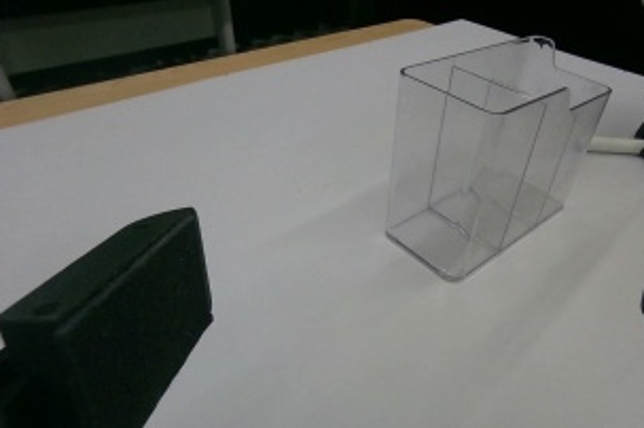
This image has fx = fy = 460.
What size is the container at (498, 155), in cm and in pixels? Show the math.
Physical size ≈ 15.8 cm
Edges: (428, 266), (525, 38)
Apparent size = √((525 - 428)² + (266 - 38)²) = 248 px
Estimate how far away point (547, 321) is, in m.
0.241
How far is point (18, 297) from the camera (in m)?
0.226
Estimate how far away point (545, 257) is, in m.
0.284
